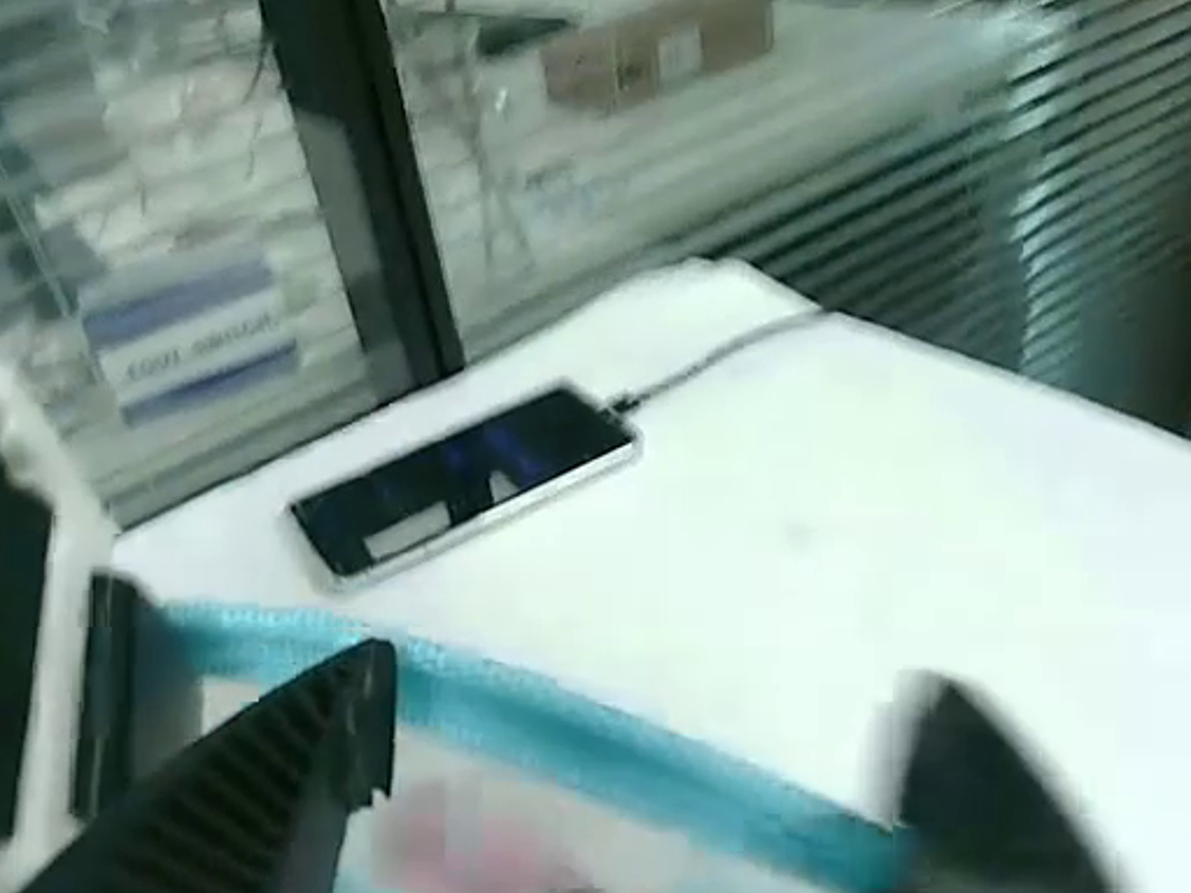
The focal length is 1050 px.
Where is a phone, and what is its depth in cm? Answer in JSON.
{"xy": [469, 479], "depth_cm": 50.9}
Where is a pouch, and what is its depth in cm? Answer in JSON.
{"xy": [632, 866], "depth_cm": 33.6}
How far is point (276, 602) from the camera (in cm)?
47.9
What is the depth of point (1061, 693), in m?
0.352
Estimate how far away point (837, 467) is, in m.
0.465
